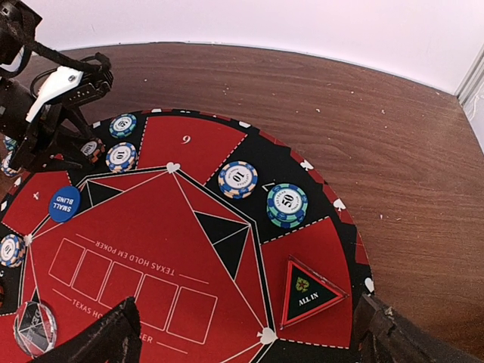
**Question:** Is the blue button at (x=64, y=204) sitting left or right of the fingertips?
**Answer:** left

**Question:** Along the approach vector, what's the offset from the TCP to the blue button at (x=64, y=204)?
**Answer:** about 155 millimeters

